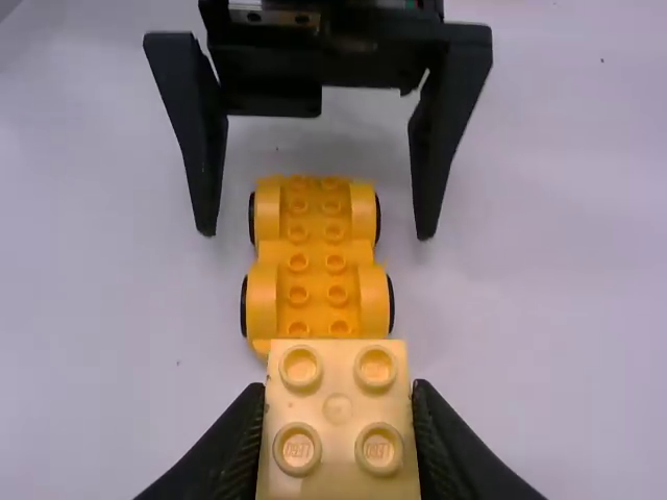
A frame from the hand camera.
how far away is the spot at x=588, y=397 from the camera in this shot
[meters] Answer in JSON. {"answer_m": 0.171}
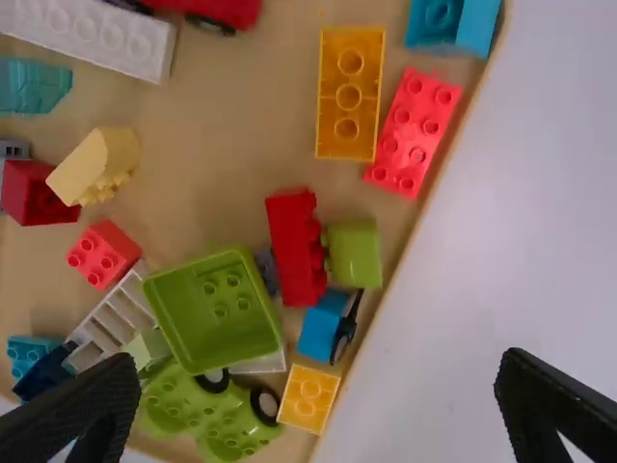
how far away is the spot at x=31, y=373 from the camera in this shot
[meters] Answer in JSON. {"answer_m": 0.231}
